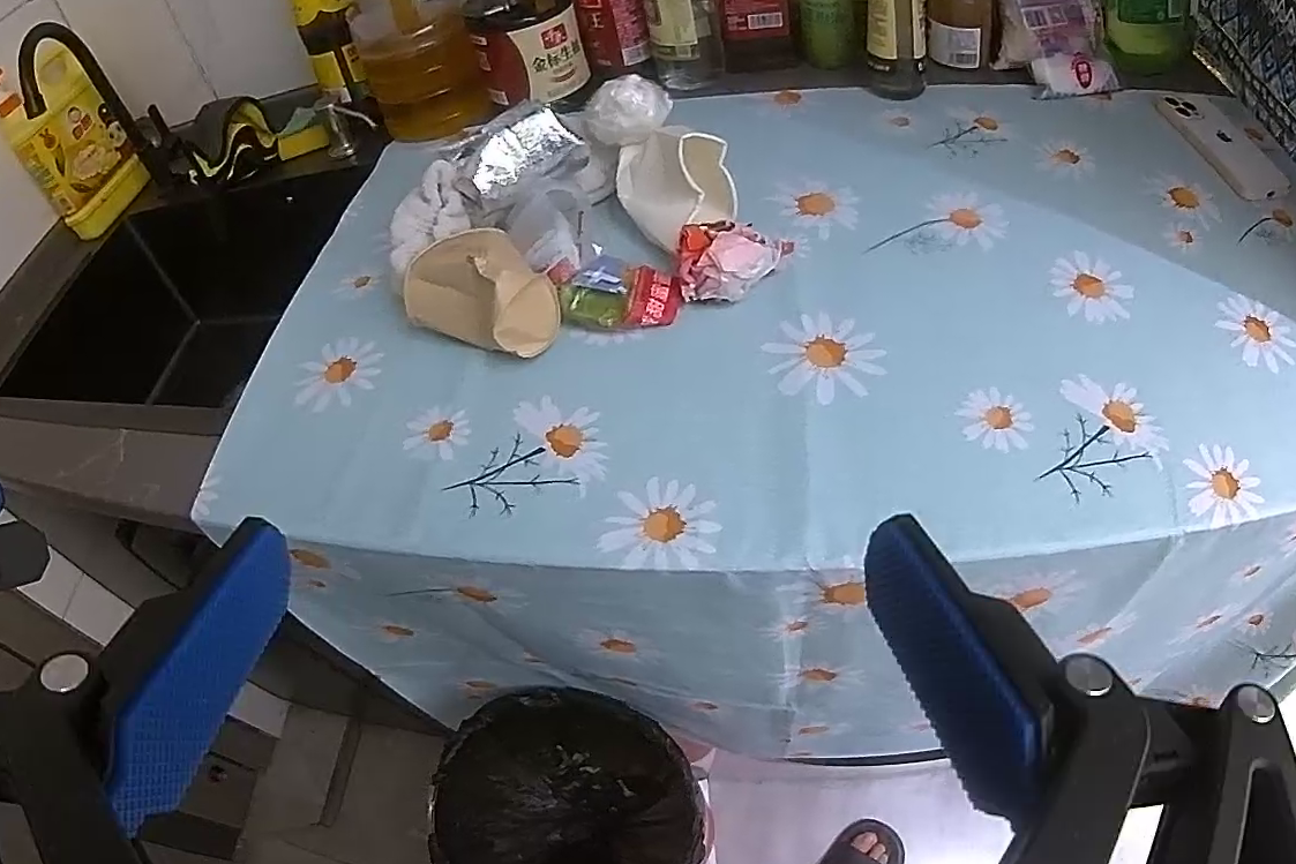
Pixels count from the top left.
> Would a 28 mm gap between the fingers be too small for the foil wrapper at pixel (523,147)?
yep
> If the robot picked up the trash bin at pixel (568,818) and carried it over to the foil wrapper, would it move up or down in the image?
up
